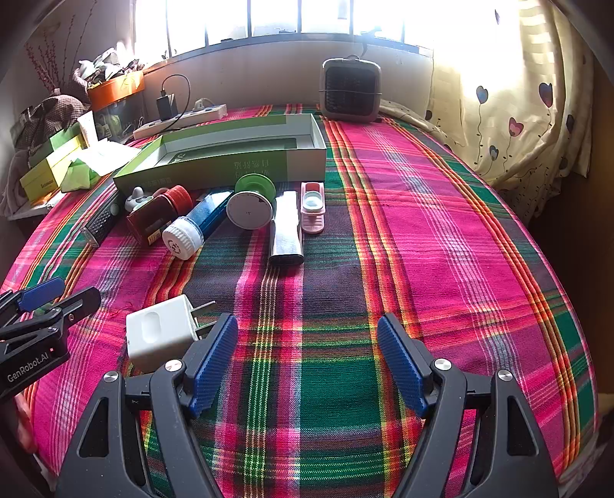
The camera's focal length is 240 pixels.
Prompt: At a constant speed, which of the green-and-white spool or the white plug adapter would the camera reach later if heading straight for it?
Options: the white plug adapter | the green-and-white spool
Response: the green-and-white spool

Prompt: A robot ignoring depth compares the image sizes of the green-and-white spool and the white plug adapter. Would it underestimate or overestimate the true size of the green-and-white spool relative to the white plug adapter?
Options: underestimate | overestimate
Response: underestimate

Prompt: Bucketing x into two bins where bin 0 is the right half, which does the white cap at (182, 237) fall in, column 0 or column 1?
Options: column 1 | column 0
Response: column 1

Prompt: A person stands in front of the camera, facing it. Which of their hands, left or right, is nearer to the white plug adapter?
Options: left | right
Response: right

Prompt: Would a gripper starting at the left edge of the image have less or more risk of hitting the white plug adapter than one at the right edge?
Options: more | less
Response: more

